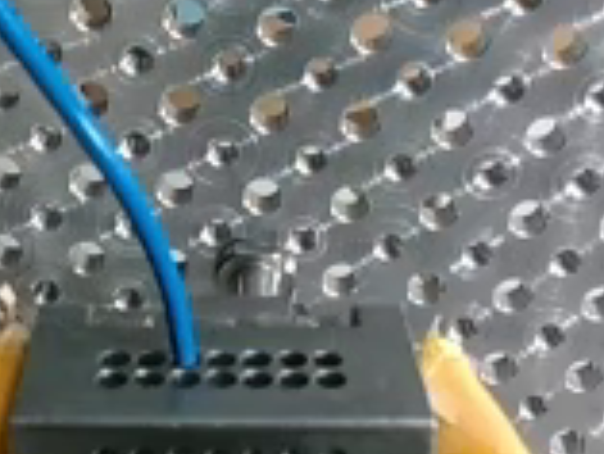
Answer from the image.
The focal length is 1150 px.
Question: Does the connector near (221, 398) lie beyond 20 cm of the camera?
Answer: no

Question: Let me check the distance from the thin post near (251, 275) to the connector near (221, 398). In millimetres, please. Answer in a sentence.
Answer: A string stretched from the thin post near (251, 275) to the connector near (221, 398) would measure 150 mm.

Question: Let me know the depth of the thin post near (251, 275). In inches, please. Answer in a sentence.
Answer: The camera sees the thin post near (251, 275) at a depth of 10.4 in.

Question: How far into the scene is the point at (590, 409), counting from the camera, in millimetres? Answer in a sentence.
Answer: Measured from the camera, the point at (590, 409) is 289 mm away.

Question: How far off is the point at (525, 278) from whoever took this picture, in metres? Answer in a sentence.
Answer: The estimated depth of the point at (525, 278) from the camera is 0.273 m.

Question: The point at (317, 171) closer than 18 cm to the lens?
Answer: no

